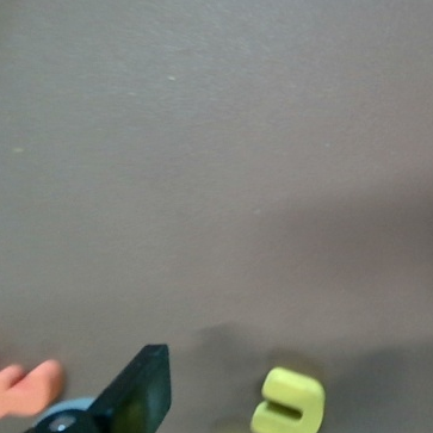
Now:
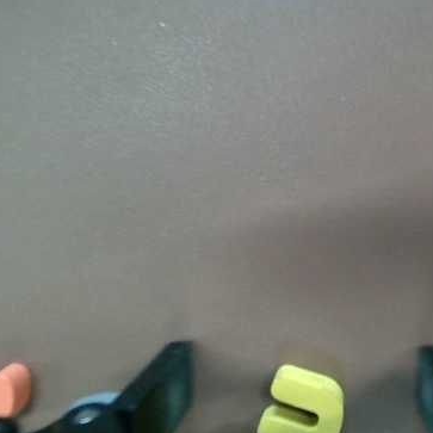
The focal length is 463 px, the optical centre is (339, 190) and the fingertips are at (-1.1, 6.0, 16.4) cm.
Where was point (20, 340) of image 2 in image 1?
[54, 337]
